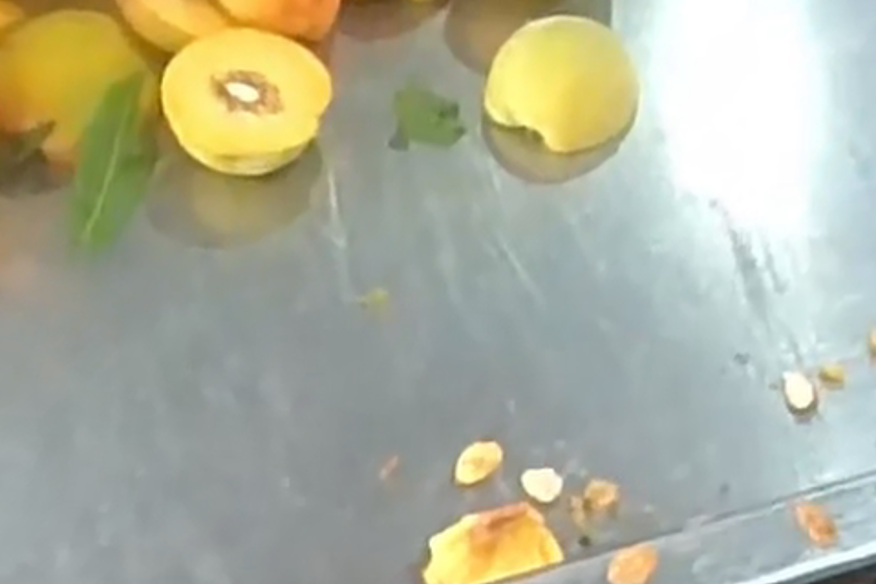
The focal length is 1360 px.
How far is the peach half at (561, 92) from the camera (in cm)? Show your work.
Opposite edges: (483, 92), (639, 91)
Actual size ≈ 5.6 cm
Size in the image = √((639 − 483)² + (92 − 91)²) = 156 px
Depth = focal length × actual size / size in the image = 1360 × 5.6 / 156 = 48.8 cm
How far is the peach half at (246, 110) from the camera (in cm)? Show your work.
Opposite edges: (160, 95), (332, 95)
Actual size ≈ 6.1 cm
Size in the image = 332 − 160 = 172 px
Depth = focal length × actual size / size in the image = 1360 × 6.1 / 172 = 48.2 cm
